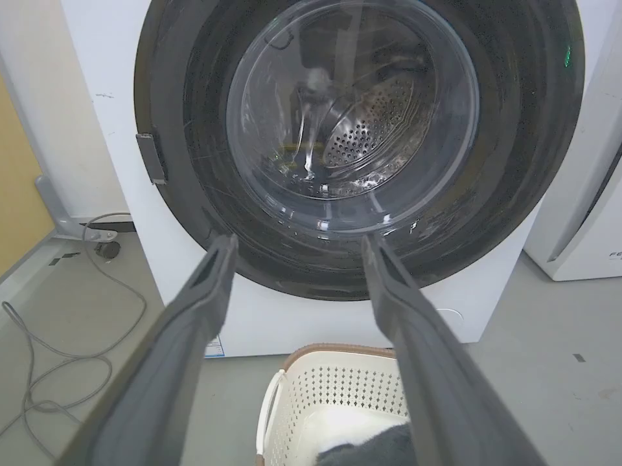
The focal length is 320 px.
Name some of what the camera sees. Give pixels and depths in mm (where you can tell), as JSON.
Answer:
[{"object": "steel drum", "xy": [374, 136], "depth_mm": 460}, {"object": "door", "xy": [348, 116]}]

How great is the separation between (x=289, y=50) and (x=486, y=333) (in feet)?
2.358

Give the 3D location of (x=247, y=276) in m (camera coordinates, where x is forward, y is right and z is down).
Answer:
(0.474, -0.096, 0.064)

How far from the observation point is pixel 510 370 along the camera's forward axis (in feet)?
2.150

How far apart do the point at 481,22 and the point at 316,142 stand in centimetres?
23.5

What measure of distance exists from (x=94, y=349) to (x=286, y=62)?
74.8 centimetres

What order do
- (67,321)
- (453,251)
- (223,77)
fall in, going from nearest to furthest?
1. (223,77)
2. (453,251)
3. (67,321)

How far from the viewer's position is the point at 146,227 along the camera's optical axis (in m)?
0.463

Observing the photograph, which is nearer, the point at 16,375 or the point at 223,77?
the point at 223,77

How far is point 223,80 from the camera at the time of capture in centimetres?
35.6

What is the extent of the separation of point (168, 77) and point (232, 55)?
73 millimetres

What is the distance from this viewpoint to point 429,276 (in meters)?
0.462

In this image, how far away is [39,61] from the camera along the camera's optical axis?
0.768m

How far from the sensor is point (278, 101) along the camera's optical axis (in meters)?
0.407

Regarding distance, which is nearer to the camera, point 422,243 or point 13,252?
point 422,243

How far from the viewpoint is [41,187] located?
35.63 inches

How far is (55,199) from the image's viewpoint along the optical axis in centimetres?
95.6

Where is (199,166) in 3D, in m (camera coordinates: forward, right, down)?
(0.393, -0.141, -0.084)
